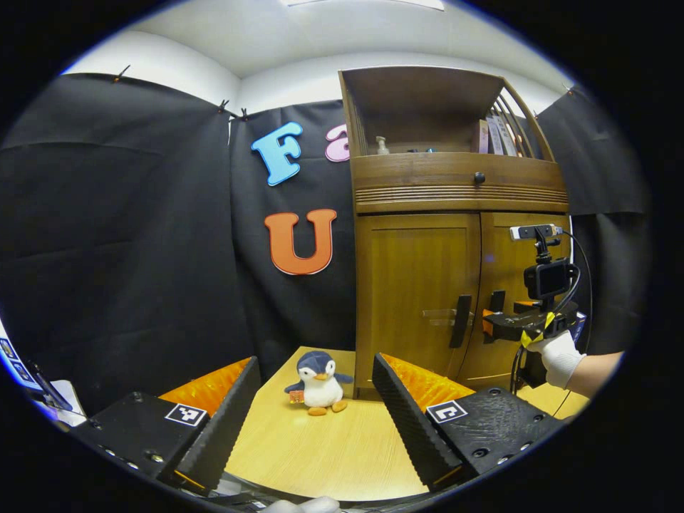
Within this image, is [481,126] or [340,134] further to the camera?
[340,134]

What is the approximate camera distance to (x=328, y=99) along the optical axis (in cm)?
91.2

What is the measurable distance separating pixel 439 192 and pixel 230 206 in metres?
0.85

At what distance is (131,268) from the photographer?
473 millimetres

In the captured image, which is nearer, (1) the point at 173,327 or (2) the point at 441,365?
(2) the point at 441,365

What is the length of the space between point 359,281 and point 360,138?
1.585 ft

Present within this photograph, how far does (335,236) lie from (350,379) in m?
0.62

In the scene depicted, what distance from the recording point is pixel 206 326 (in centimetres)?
71.1

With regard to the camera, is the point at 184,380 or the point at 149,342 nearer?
the point at 149,342

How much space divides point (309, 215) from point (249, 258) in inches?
13.23

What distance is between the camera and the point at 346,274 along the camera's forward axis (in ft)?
3.09

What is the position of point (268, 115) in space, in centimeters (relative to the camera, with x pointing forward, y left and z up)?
(91.5, 35.3, 82.4)

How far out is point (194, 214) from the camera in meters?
0.70

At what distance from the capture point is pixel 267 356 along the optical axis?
995 millimetres

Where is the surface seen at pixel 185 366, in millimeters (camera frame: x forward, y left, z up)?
(593, 557, -459)

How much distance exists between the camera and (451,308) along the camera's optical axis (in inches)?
18.37

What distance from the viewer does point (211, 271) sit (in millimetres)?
761

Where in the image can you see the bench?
[322,449]
